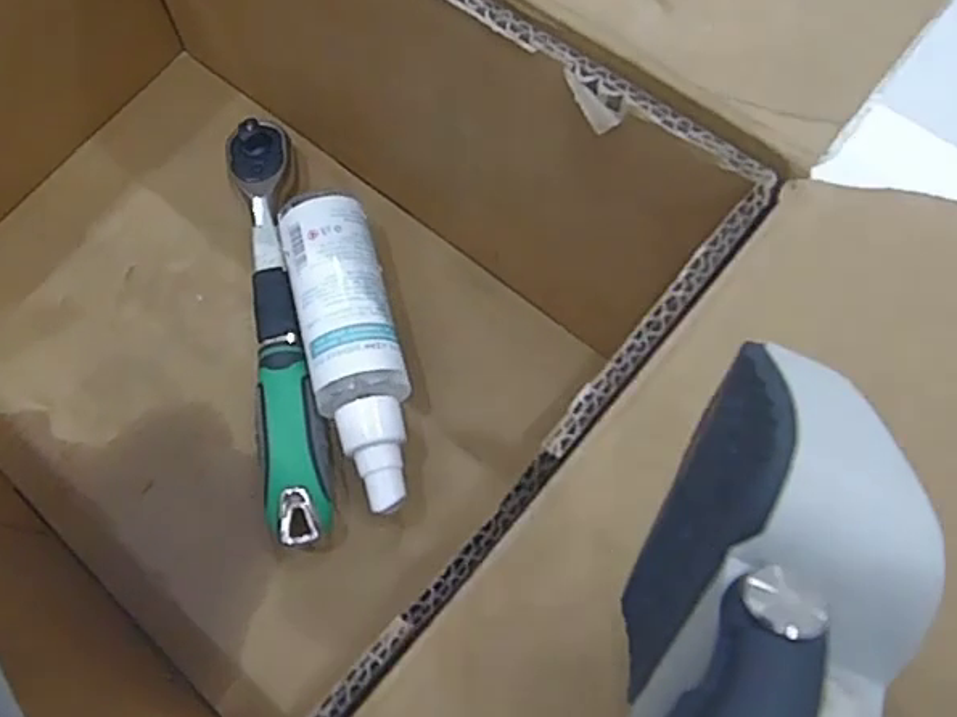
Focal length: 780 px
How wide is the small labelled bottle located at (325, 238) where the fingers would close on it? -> 35 millimeters
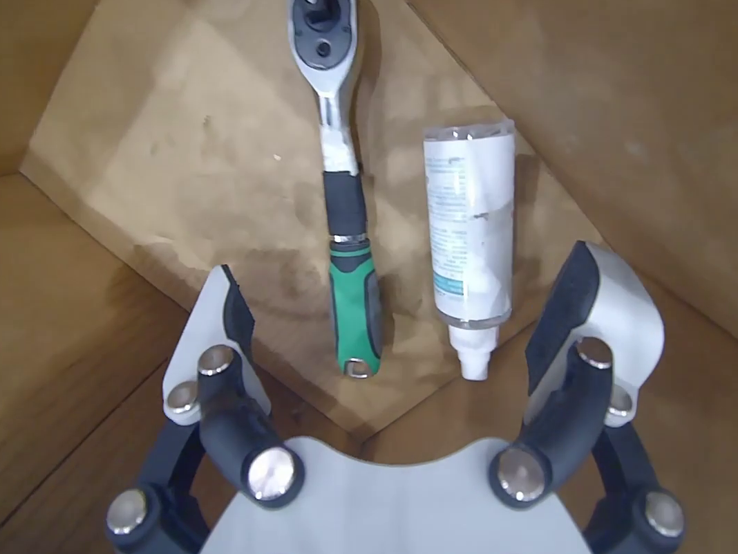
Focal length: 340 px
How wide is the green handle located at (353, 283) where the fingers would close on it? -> 28 millimeters
